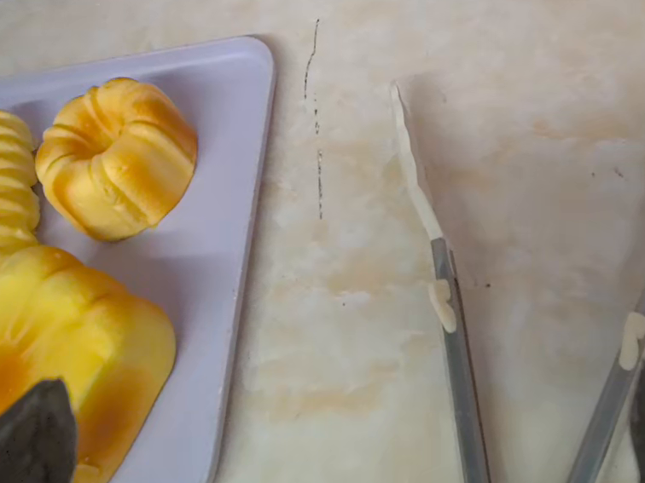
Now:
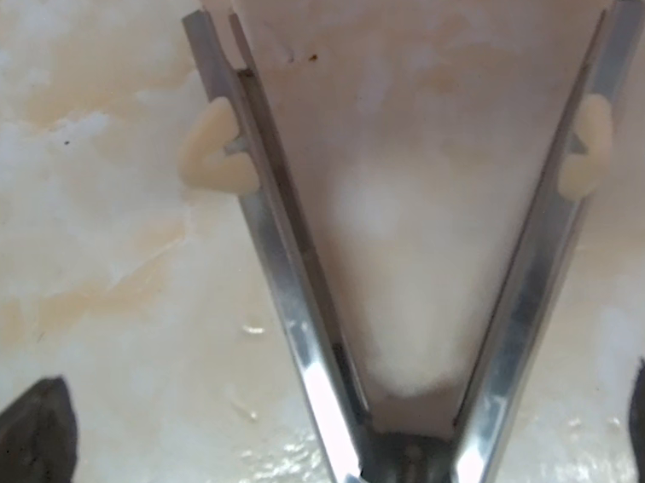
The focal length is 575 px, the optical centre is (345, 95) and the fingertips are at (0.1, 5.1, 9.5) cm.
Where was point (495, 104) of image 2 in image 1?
[589, 331]
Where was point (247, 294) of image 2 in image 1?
[427, 415]
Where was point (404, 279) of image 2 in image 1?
[527, 431]
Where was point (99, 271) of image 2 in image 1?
[342, 382]
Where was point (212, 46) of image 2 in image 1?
[443, 256]
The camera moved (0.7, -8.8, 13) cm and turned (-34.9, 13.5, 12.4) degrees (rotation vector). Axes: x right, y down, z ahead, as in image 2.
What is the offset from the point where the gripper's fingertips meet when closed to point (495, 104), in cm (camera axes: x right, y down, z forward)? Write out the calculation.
In image 1: (589, 331)
Lens distortion: small, but non-square pixels can throw off triangulation
Depth ~ 14.2 cm
Right of the camera = (x - centre x) * depth / focal length = (495 - 345) * 14.2 / 575 = 3.7 cm
Down from the camera = (y - centre y) * depth / focal length = (104 - 95) * 14.2 / 575 = 0.2 cm
Offset = (right, down, depth) - fingertips = (3.7, 0.2, 14.2) - (0.1, 5.1, 9.5) = (3.6, -4.9, 4.7) cm
Is that point where the fingertips would close? no
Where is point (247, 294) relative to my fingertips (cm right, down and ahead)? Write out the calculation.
In image 1: (427, 415)
Lens distortion: small
Without the rotation = (427, 415) rotated by (34.9, -13.5, -12.4) degrees = (309, 29)
Disparity in y = 29 - 294 = -265 px
Pixels from centre = 29 - 95 = -66 px
Depth = (focal length * move down - pixels from centre * move ahead) / disparity = (575 * (-8.8) - (-66) * 13) / (-265) = (-5060 - (-858)) / (-265) = -4202 / (-265) = 15.9 cm
Right of the camera ~ -2.7 cm
Down from the camera ~ 5.1 cm
Offset = (right, down, depth) - fingertips = (-2.7, 5.1, 15.9) - (0.1, 5.1, 9.5) = (-2.8, 0.0, 6.4) cm
Is that point where the fingertips would close? no
